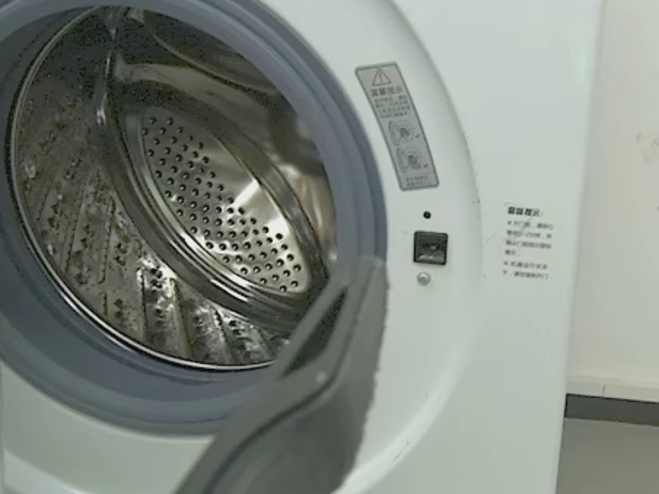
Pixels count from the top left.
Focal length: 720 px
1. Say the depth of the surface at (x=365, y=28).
It's roughly 44.6 centimetres from the lens.
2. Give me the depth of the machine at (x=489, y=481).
Roughly 50.5 centimetres.
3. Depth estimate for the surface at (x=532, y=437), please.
That's 48.3 centimetres.
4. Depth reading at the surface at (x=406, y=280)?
Approximately 49.3 centimetres.
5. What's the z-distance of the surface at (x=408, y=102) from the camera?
It's about 45.3 centimetres away.
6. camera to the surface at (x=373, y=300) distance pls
I'd say 10.8 centimetres.
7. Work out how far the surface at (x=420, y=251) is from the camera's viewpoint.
48.3 centimetres or so.
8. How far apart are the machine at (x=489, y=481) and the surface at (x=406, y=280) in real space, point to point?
Roughly 15.7 centimetres.
